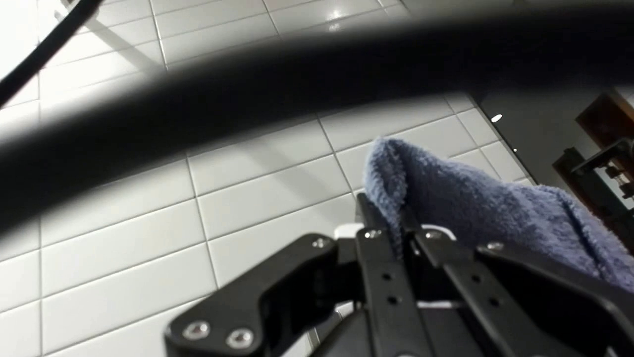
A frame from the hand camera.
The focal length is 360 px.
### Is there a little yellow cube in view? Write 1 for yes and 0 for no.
0

